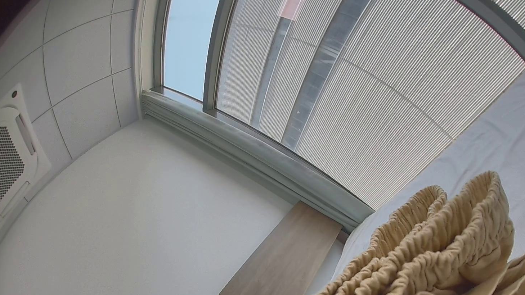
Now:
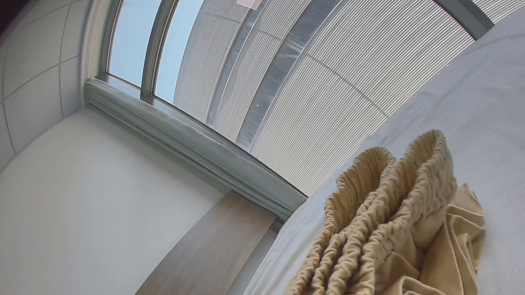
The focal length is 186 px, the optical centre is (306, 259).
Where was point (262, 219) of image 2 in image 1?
[329, 229]
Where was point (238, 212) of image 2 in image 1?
[308, 222]
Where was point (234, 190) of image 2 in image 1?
[302, 201]
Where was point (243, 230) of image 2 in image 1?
[314, 239]
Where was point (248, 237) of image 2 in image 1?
[319, 246]
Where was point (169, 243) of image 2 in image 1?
[245, 250]
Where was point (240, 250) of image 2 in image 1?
[313, 258]
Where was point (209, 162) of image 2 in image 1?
[279, 174]
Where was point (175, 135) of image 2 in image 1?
[246, 149]
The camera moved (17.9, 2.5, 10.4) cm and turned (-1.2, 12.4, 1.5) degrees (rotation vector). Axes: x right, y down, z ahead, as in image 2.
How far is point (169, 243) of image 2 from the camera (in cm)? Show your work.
Match in image 1: (245, 250)
Lens distortion: too large to triangulate
Depth by eye ≈ 93.9 cm
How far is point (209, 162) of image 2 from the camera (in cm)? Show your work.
Match in image 1: (279, 174)
Lens distortion: too large to triangulate
Depth by eye ≈ 107.6 cm
